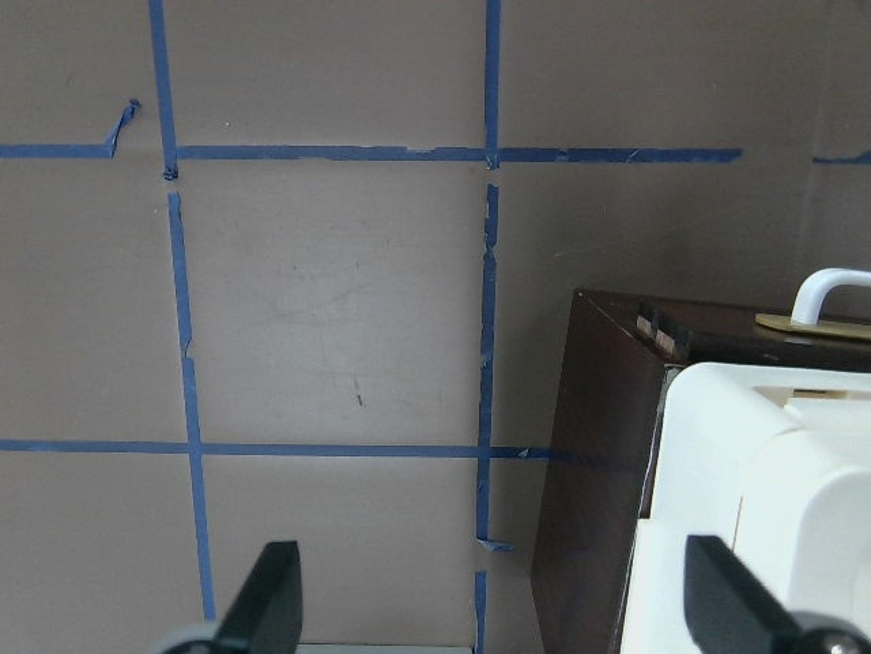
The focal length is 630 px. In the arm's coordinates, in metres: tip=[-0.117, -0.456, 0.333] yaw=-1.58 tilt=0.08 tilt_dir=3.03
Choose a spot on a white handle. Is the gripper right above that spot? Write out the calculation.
White handle: at (824, 279)
Spot straight below the gripper: (461, 319)
Offset right in the picture ≈ 0.196 m
Offset up in the picture ≈ 0.044 m
Picture right, in the arm's axes = (cos(yaw), sin(yaw)) = (cos(-1.58), sin(-1.58)) = (-0.009, -1.000)
Picture up, in the arm's axes = (-sin(yaw), cos(yaw)) = (1.000, -0.009)
Move = offset right × picture right + offset up × picture up = 0.196 × (-0.009, -1.000) + 0.044 × (1.000, -0.009) = (0.042, -0.196) m
New position = tip + move = (-0.117, -0.456) + (0.042, -0.196) = (-0.075, -0.652) m
Distance to move = √(0.042² + (-0.196)²) = 0.200 m
Lined up (within 0.02 m)? 0.200 ≥ 0.02, so no
